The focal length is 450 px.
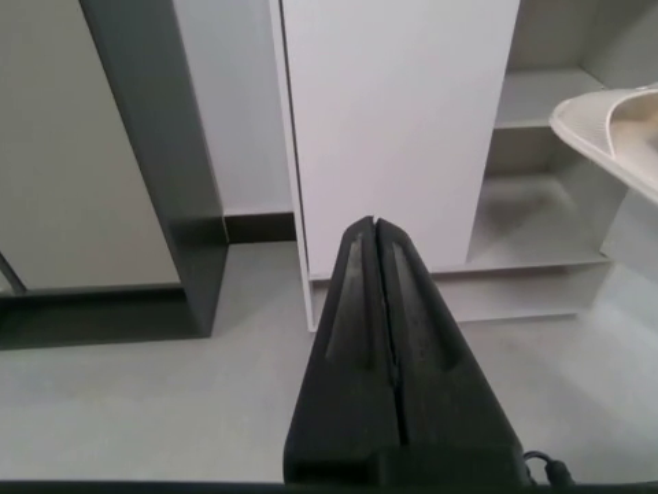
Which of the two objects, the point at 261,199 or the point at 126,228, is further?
the point at 261,199

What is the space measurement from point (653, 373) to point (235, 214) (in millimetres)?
756

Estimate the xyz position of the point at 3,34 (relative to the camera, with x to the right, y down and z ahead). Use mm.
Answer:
(-312, -203, 436)

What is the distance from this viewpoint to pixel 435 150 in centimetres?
53.3

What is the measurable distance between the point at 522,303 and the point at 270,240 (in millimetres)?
490

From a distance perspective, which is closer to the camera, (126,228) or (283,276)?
(126,228)

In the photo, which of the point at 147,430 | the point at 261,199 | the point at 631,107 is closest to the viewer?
the point at 631,107

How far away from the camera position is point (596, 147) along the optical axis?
0.425 metres

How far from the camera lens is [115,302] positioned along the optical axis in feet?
2.529

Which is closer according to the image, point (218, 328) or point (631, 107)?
point (631, 107)

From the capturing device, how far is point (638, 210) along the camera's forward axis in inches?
23.36

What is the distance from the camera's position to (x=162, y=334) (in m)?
0.726

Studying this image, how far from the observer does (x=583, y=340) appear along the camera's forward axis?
28.03 inches

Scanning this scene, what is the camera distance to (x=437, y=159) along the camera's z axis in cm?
54.1

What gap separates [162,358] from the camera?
715 millimetres

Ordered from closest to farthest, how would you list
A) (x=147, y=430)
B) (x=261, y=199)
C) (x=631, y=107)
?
(x=631, y=107), (x=147, y=430), (x=261, y=199)

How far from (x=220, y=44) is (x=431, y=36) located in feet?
1.227

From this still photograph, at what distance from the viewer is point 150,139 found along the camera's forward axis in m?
0.546

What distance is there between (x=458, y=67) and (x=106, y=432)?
0.650m

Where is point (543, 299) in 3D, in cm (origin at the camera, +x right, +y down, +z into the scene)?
(35.9, 8.9, 74.0)

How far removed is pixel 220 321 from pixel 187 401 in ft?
0.492

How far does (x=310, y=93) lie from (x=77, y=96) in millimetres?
244

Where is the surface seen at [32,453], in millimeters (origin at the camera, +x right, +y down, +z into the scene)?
(-402, 279, 606)
